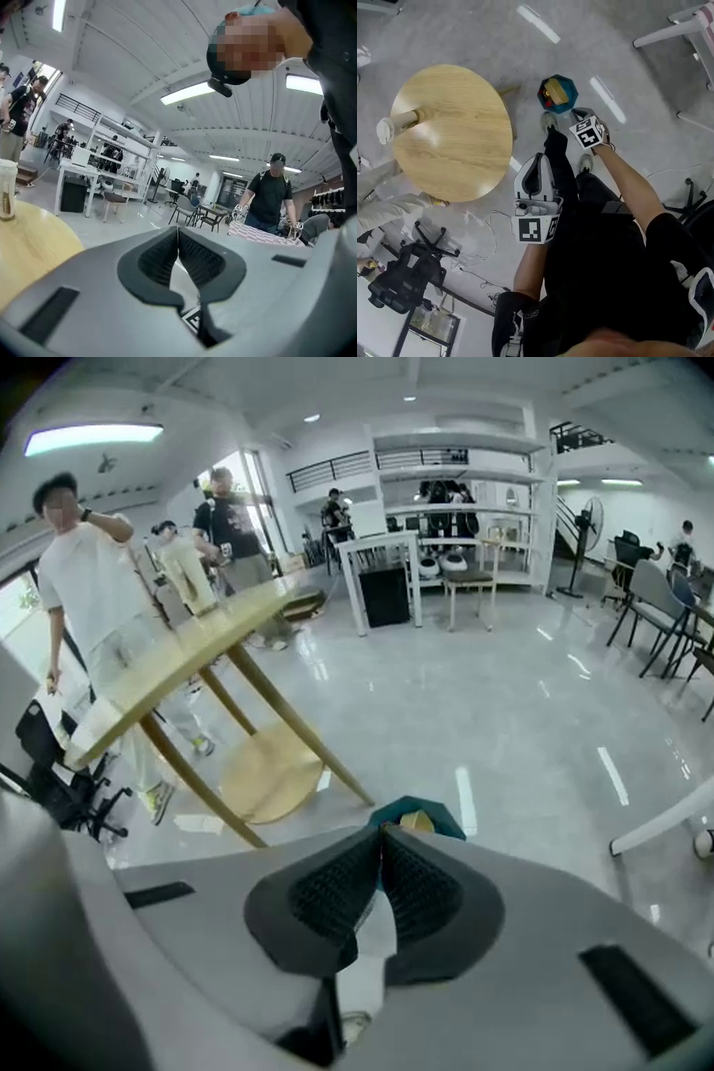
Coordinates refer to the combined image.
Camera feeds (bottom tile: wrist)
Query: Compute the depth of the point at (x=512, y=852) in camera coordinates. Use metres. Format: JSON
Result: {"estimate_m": 0.490}
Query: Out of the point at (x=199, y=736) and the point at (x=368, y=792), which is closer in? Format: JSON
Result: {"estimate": "point at (x=368, y=792)"}
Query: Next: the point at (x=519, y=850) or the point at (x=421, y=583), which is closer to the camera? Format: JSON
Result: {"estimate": "point at (x=519, y=850)"}
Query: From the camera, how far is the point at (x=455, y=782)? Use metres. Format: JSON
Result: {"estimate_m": 0.725}
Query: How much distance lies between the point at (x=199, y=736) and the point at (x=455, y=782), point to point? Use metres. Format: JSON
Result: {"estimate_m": 1.502}
